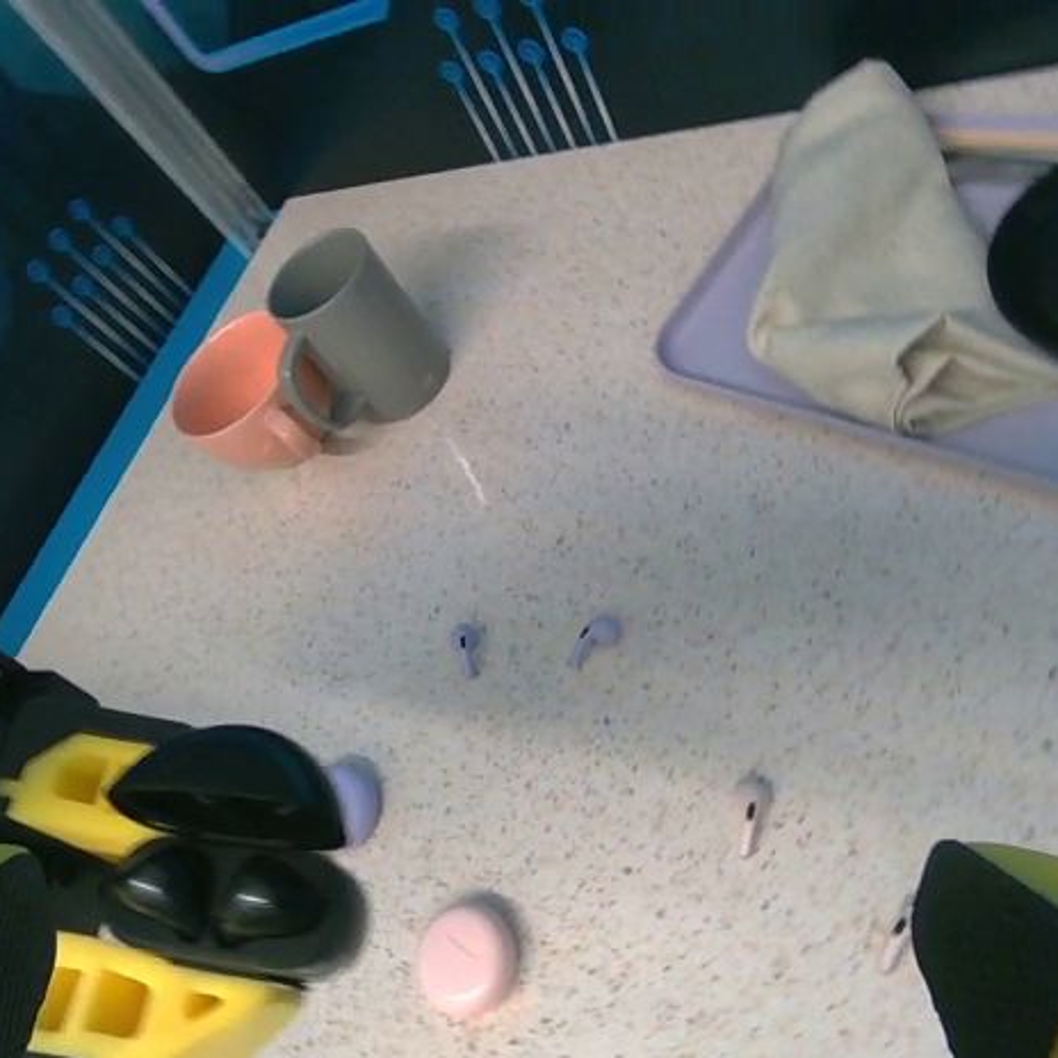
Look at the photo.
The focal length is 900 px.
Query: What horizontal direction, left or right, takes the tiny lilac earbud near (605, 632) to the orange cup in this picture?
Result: left
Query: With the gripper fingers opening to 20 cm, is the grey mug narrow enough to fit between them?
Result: yes
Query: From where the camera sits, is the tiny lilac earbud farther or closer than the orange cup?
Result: closer
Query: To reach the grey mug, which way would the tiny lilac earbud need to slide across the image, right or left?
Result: left
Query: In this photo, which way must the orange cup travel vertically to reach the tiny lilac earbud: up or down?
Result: down
